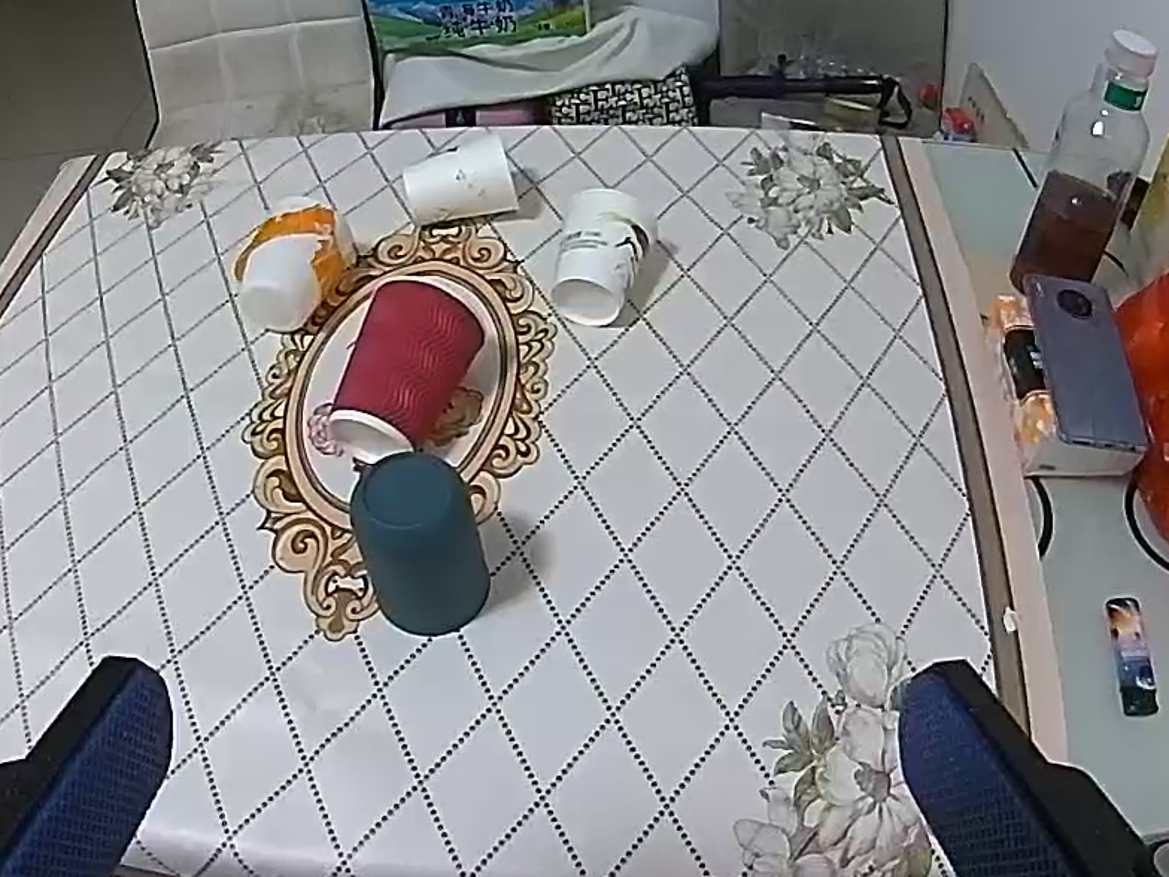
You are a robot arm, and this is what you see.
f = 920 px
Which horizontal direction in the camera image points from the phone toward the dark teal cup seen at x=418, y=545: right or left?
left

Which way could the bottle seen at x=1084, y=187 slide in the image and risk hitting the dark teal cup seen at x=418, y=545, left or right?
left

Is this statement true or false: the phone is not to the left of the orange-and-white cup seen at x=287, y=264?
true

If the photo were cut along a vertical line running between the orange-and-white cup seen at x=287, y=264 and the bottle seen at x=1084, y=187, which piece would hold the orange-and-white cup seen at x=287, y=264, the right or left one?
left

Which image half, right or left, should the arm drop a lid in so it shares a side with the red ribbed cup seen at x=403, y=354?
left

